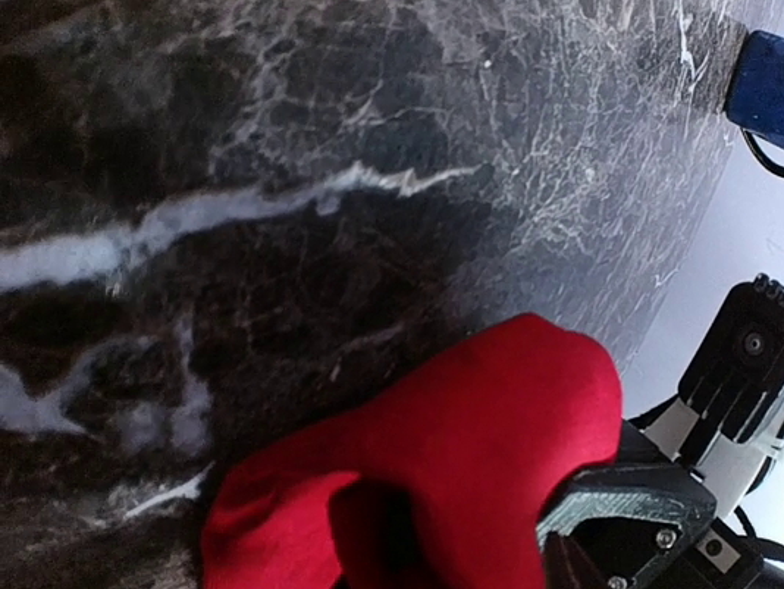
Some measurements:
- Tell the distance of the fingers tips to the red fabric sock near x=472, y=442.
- I'd put it at 2.7 centimetres.
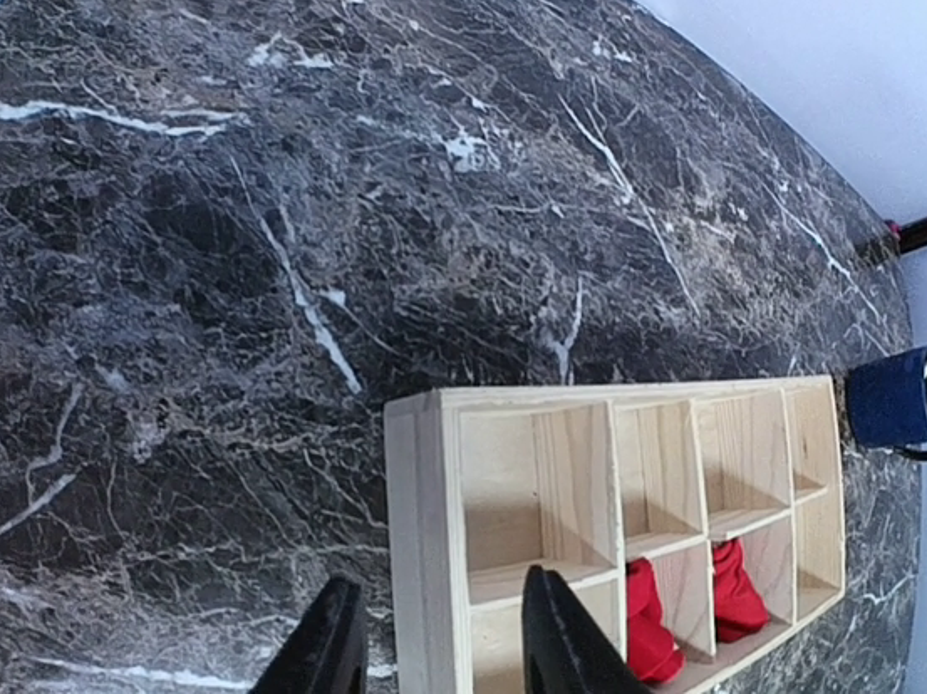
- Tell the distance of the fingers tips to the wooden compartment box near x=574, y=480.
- I'd put it at 16.5 centimetres.
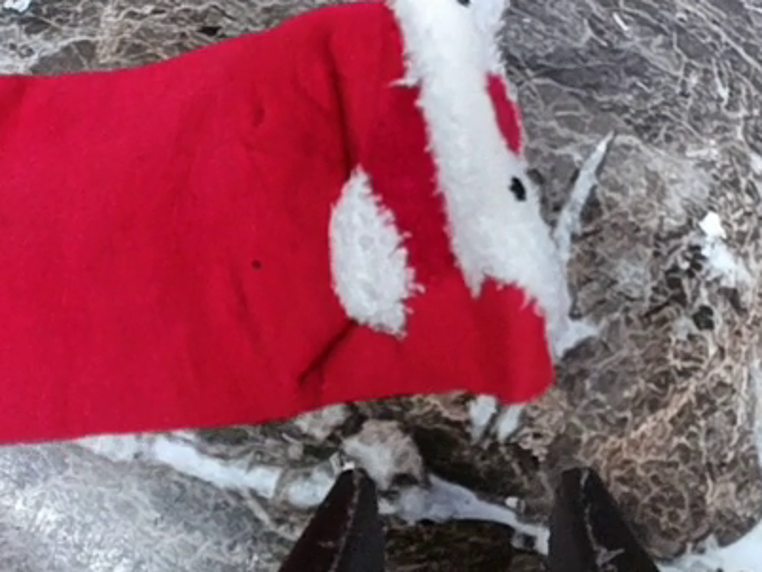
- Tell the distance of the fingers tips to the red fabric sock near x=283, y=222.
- I'd put it at 6.1 centimetres.
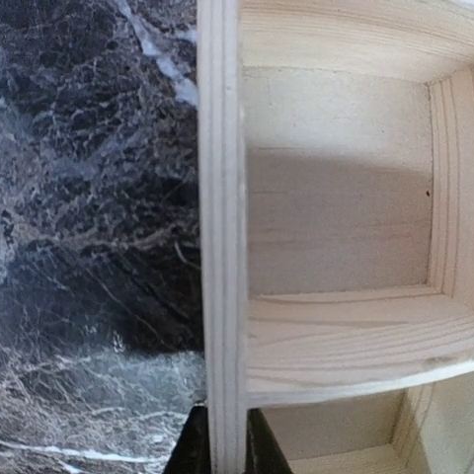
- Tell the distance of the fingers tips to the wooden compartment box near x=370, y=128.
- I'd put it at 10.3 centimetres.
